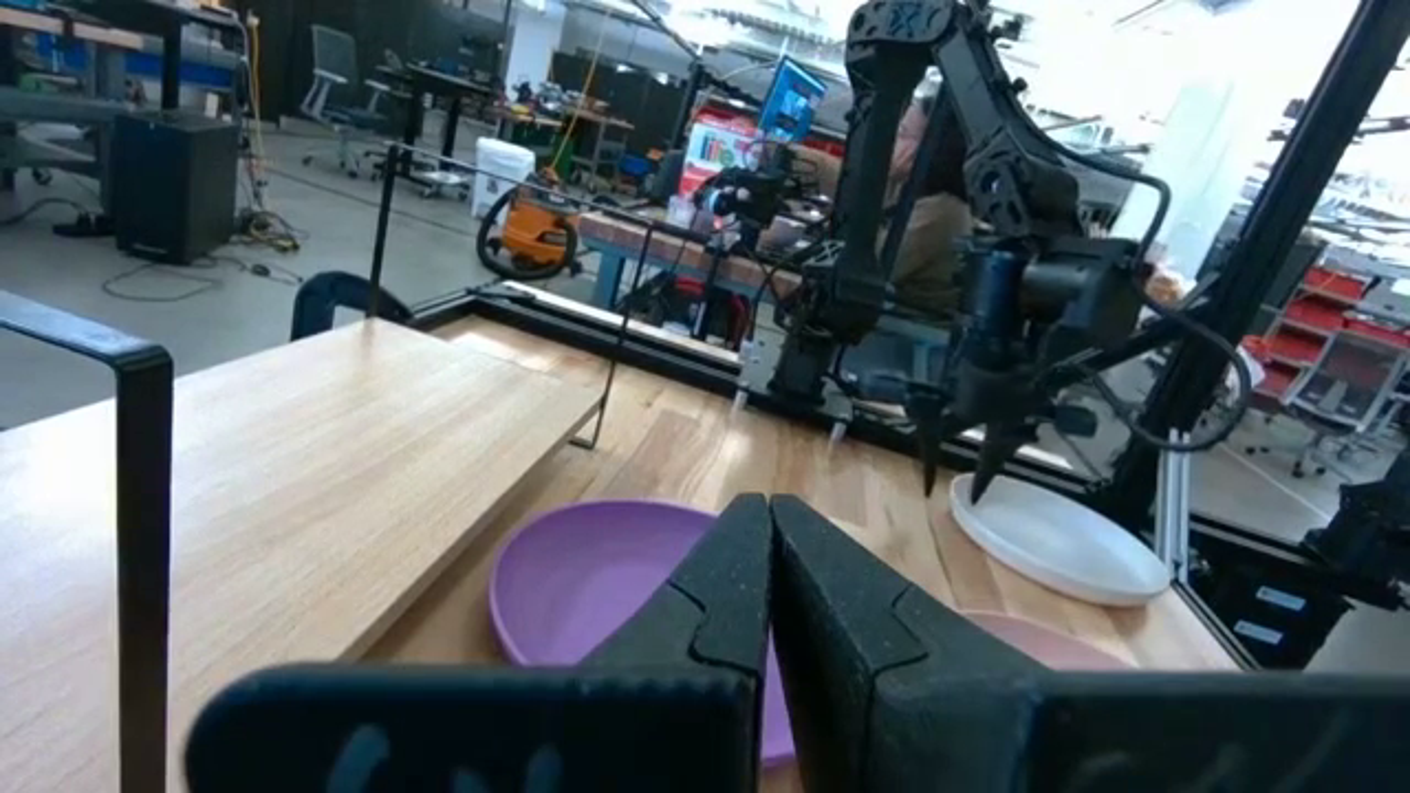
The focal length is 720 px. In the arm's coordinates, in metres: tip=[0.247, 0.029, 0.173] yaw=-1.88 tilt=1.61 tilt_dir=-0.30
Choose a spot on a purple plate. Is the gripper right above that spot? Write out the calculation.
Purple plate: pixel (598, 582)
Going straight down, the gripper lands: below the picture
Offset right in the picture ≈ -0.028 m
Offset up in the picture ≈ 0.248 m
Picture right, in the arm's axes = (cos(yaw), sin(yaw)) = (cos(-1.88), sin(-1.88)) = (-0.304, -0.953)
Picture up, in the arm's axes = (-sin(yaw), cos(yaw)) = (0.953, -0.304)
Move = offset right × picture right + offset up × picture up = -0.028 × (-0.304, -0.953) + 0.248 × (0.953, -0.304) = (0.245, -0.049) m
New position = tip + move = (0.247, 0.029) + (0.245, -0.049) = (0.492, -0.020) m
Length of the move = √(0.245² + (-0.049)²) = 0.250 m
Lined up (within 0.02 m)? 0.250 ≥ 0.02, so no
